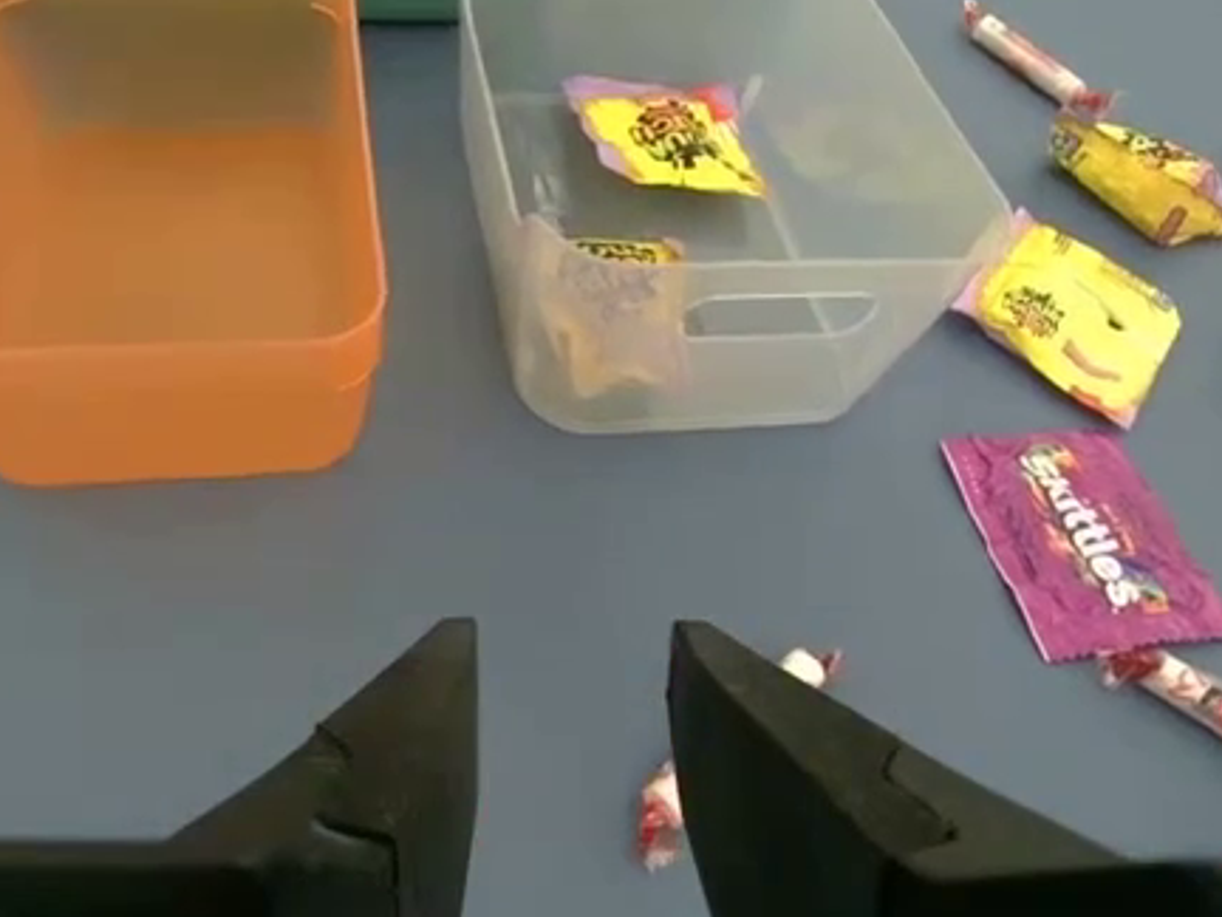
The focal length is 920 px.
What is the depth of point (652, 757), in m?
0.24
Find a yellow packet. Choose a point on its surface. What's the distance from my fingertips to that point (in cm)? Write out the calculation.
Where the fingertips would meet: at (584, 652), depth: about 10.9 cm
Yellow packet: at (1152, 179), depth: about 37.8 cm
Ahead = object depth - fingertip depth = 37.8 - 10.9 = 26.9 cm
Right of the fingertips: about 26.3 cm
Down from the fingertips: about -15.0 cm
Total distance = sqrt(ahead^2 + right^2 + down^2) = sqrt(26.9^2 + 26.3^2 + (-15.0)^2) = 40.5 cm
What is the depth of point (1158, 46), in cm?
47.8
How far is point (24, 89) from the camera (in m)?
0.32
